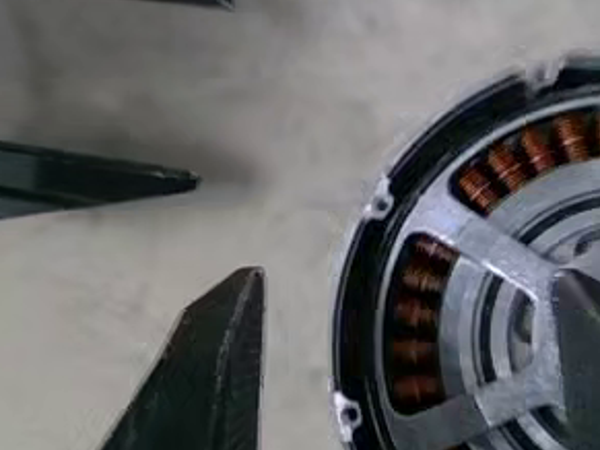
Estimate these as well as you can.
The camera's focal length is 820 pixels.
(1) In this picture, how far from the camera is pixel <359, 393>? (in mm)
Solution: 122 mm.
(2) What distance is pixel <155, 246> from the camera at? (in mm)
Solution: 159 mm.
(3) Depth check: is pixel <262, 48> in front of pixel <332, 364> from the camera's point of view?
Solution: No.
